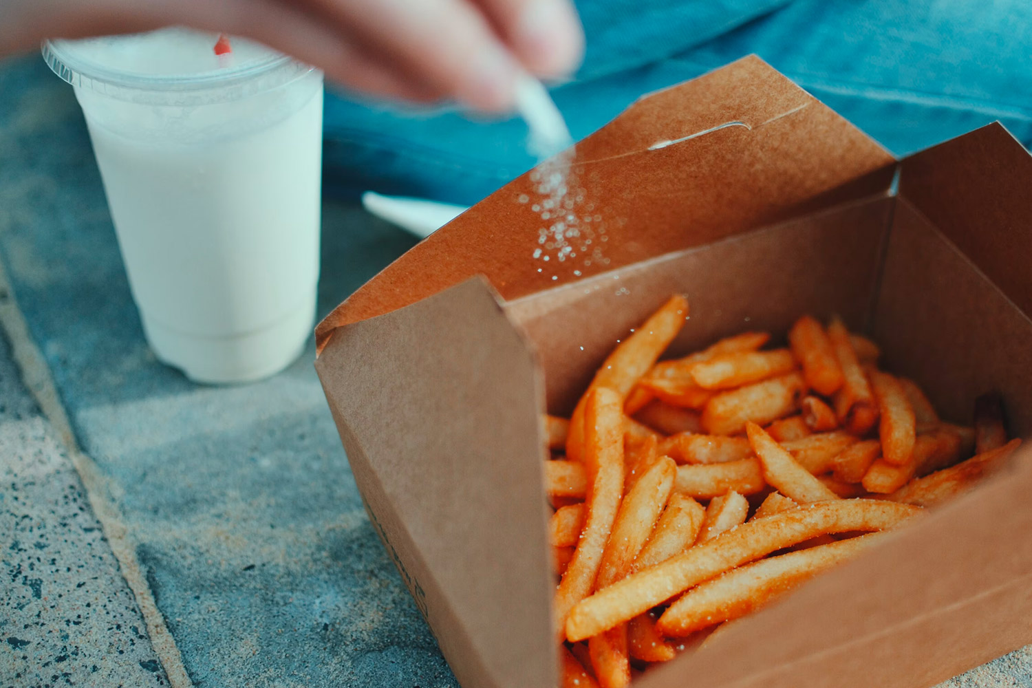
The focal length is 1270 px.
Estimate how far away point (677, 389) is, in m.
0.411
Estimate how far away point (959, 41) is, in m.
0.500
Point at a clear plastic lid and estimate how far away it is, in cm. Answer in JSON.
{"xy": [170, 66], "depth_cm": 41.6}
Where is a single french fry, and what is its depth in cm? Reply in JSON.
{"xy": [726, 558], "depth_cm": 34.1}
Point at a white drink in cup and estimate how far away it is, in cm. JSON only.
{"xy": [208, 192], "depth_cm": 41.7}
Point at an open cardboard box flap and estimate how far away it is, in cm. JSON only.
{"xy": [654, 189], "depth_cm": 39.3}
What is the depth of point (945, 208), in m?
0.415
